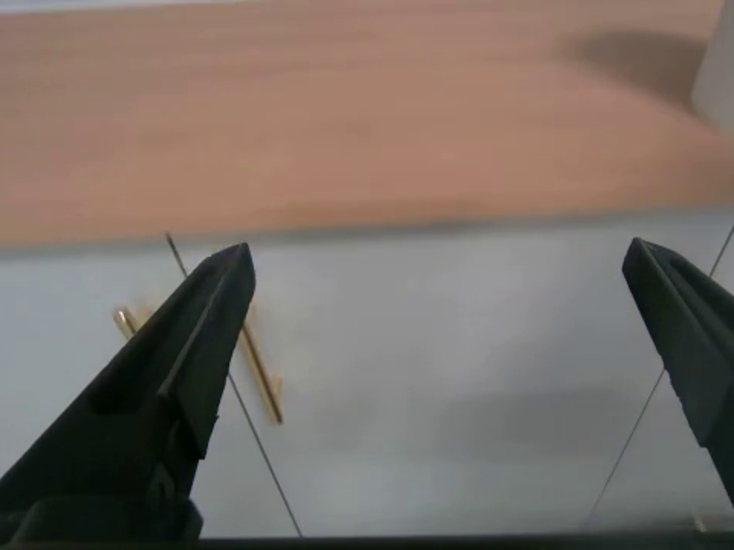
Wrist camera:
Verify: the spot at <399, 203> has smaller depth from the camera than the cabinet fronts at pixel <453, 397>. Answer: yes
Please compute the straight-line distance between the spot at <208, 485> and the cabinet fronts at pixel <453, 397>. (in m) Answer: 0.307
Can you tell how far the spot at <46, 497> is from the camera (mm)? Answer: 67
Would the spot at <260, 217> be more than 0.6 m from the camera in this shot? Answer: no
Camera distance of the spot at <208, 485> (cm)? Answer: 56.9
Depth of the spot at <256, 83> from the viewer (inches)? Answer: 18.7
